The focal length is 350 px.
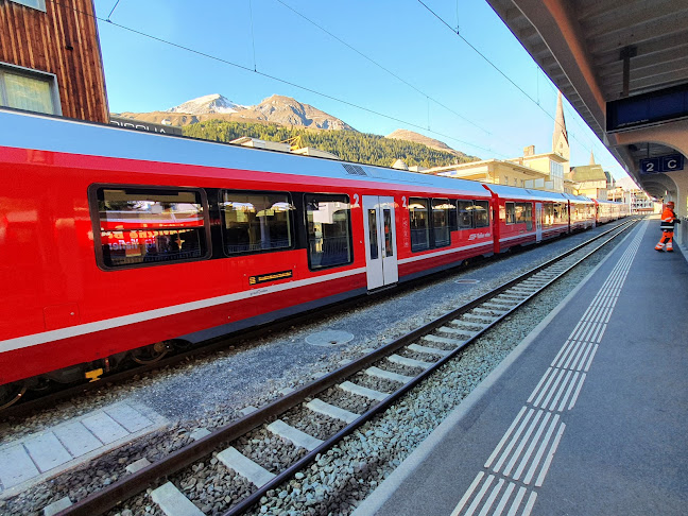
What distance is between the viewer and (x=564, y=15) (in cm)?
591

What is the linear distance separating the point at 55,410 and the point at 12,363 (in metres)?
0.76

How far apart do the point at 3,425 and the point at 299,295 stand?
4100 mm

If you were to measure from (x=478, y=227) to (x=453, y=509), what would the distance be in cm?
1169

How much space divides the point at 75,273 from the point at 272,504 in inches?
131

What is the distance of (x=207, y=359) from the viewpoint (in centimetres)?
525

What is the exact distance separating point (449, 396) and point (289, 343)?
113 inches

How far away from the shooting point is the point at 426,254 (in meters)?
9.95

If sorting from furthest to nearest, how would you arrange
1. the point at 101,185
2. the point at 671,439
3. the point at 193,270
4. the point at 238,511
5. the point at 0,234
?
the point at 193,270
the point at 101,185
the point at 0,234
the point at 671,439
the point at 238,511

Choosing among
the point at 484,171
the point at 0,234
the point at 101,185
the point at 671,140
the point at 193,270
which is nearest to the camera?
the point at 0,234

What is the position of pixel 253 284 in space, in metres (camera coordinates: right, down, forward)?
(-1.49, 0.43, 5.69)

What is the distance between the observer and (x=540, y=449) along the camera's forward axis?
2.84 metres

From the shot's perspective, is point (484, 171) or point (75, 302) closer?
point (75, 302)

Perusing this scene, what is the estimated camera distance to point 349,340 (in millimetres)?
5805

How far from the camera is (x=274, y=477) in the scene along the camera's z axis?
2.69m

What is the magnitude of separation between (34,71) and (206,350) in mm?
8751

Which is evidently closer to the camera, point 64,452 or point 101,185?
point 64,452

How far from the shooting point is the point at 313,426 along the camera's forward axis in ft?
11.3

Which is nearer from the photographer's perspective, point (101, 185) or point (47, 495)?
point (47, 495)

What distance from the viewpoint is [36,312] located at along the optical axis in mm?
3666

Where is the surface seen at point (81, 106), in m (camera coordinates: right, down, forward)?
(-7.24, -4.17, 9.55)

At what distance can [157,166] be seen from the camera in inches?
185

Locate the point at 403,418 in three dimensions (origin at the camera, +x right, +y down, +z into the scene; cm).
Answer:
(60, 161, 348)
